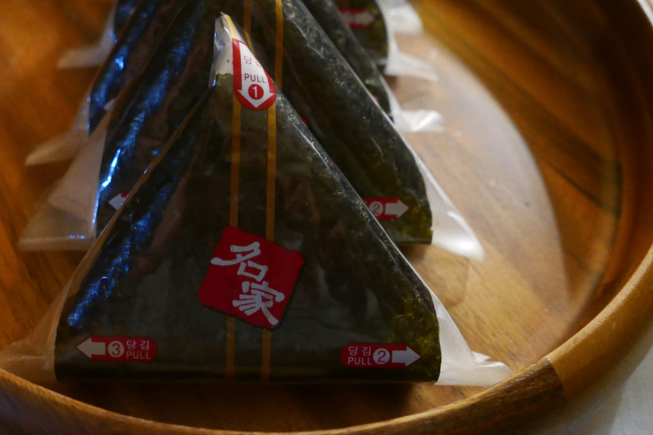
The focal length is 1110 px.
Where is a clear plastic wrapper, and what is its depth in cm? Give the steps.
Location: (246, 261)
Opposite edges: (99, 242), (508, 371)
Apparent size = √((508 − 99)² + (371 − 242)²) = 429 px
Physical size ≈ 11.0 cm
Distance from the camera = focal length × physical size ÷ apparent size = 1110 × 11.0 ÷ 429 = 28.5 cm
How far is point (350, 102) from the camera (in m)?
0.324
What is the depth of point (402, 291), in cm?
29.1
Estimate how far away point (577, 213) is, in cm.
34.7
